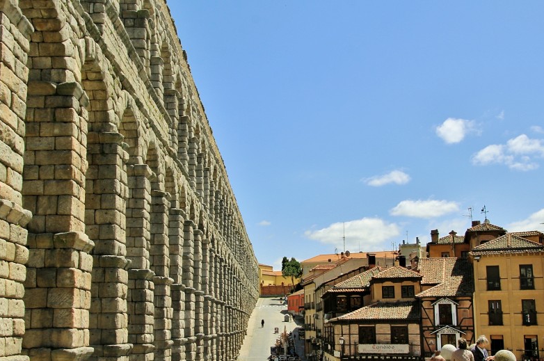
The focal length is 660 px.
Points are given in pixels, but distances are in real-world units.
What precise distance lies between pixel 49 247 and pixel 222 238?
112 ft

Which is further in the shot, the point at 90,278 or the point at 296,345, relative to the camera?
the point at 296,345

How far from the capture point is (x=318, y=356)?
6142 cm

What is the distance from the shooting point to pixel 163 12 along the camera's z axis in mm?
25241

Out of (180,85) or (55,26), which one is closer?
(55,26)

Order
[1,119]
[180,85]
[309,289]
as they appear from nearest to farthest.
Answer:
[1,119] < [180,85] < [309,289]

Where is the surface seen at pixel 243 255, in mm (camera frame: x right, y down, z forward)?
(-3137, 8369, 73187)

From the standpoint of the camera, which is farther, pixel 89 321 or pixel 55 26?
pixel 89 321

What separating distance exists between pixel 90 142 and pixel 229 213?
38.1 m

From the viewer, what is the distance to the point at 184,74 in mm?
30569

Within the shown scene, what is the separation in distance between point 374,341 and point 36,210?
32.4m

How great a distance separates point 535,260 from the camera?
40.8 metres

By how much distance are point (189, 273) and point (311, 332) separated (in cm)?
4289

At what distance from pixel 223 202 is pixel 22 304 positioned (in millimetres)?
38049

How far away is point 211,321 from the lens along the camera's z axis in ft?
121

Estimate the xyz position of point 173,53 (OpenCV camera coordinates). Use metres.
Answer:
(-4.05, -5.20, 27.33)

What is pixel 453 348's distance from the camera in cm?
1641

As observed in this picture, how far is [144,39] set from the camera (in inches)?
803

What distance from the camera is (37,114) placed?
12572 mm

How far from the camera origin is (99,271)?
15147 millimetres

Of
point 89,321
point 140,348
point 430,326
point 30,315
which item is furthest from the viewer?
point 430,326

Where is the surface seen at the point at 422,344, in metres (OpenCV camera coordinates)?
(9.31, 10.15, 40.48)

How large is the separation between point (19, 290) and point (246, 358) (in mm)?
55349
